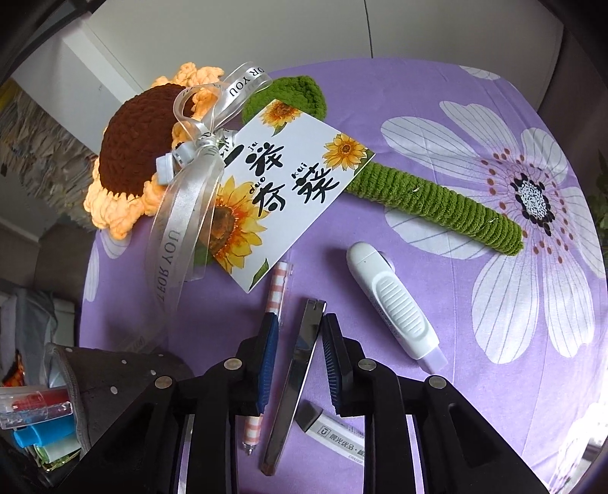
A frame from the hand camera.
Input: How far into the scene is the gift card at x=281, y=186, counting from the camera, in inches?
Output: 5.1 in
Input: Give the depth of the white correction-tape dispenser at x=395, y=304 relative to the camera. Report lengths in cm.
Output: 10.1 cm
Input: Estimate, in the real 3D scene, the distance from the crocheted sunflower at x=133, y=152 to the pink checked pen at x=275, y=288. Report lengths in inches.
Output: 6.5 in
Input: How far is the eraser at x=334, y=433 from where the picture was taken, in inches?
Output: 4.2 in
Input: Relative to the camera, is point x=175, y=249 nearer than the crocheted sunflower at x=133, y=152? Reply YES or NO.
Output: YES
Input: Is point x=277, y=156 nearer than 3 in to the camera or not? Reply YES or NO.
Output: NO
